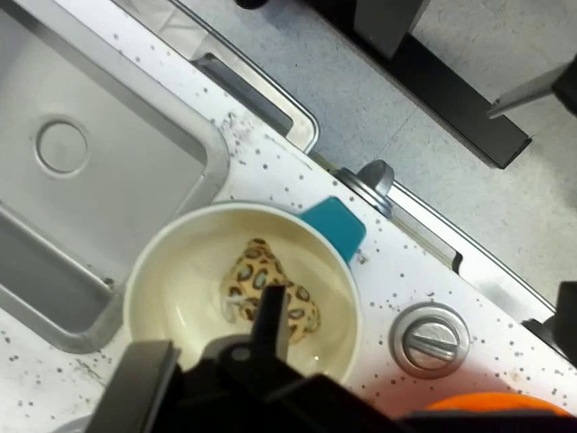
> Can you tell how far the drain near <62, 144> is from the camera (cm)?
About 39 cm
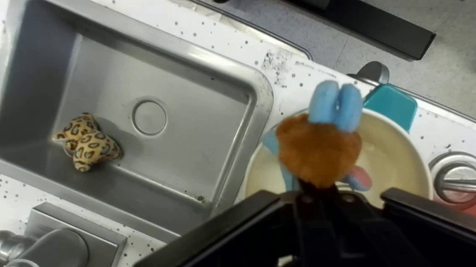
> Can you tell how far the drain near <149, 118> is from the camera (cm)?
About 36 cm
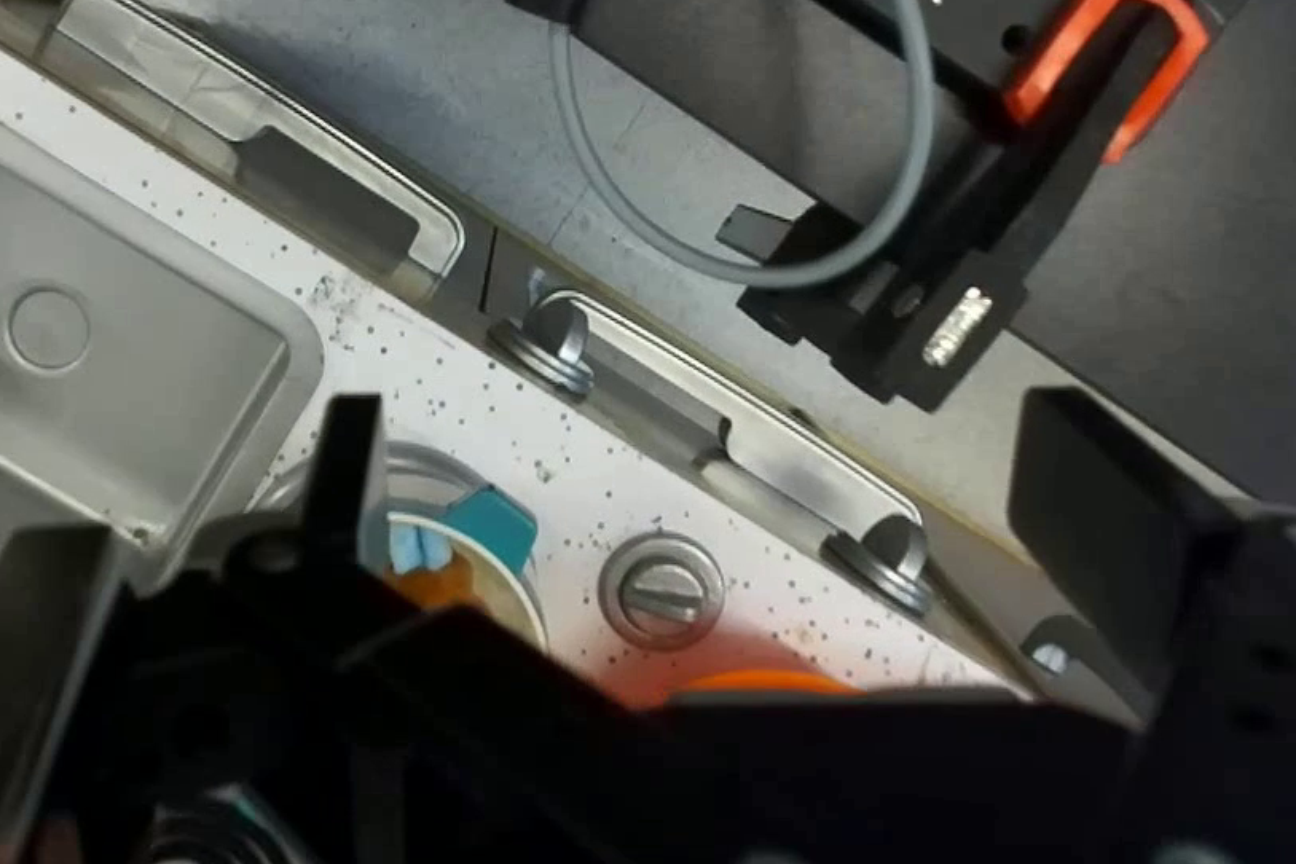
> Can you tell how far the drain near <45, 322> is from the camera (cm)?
About 57 cm
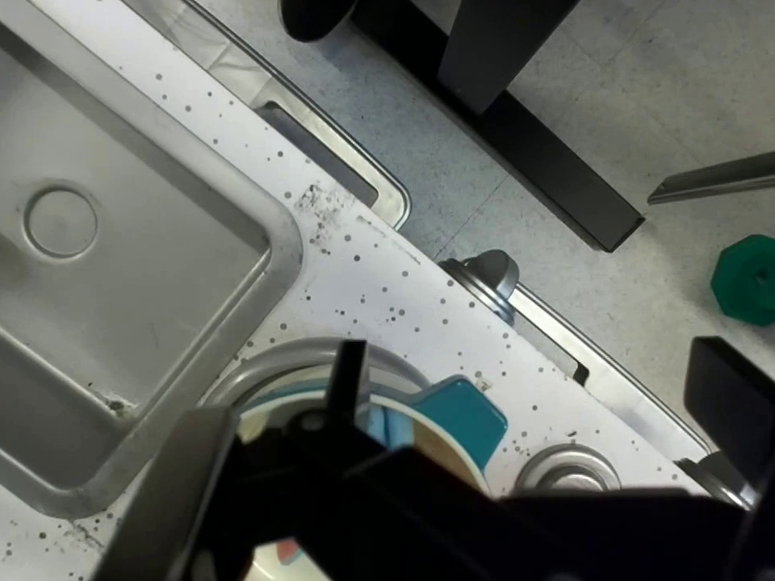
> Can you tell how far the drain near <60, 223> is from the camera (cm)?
About 34 cm
